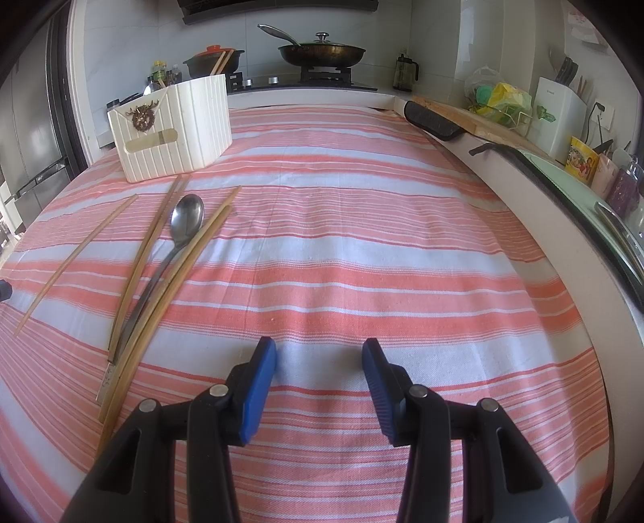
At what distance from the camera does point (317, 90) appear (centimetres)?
about 53.6 centimetres
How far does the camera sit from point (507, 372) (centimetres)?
about 10.6 centimetres
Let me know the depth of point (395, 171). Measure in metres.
about 0.267 metres
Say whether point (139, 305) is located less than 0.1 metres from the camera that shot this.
no
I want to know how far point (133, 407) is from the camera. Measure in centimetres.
about 9.2 centimetres
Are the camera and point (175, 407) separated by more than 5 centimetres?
yes
